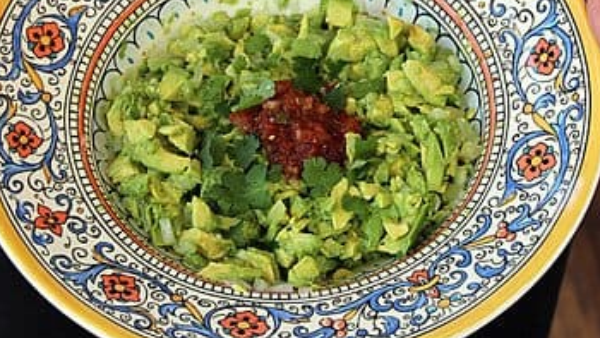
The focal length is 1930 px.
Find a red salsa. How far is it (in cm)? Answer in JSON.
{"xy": [297, 127], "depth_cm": 101.3}
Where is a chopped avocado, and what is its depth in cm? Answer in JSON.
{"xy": [235, 172], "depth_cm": 100.8}
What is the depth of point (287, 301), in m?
0.957
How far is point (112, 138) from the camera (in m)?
1.029
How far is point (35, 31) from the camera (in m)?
1.032
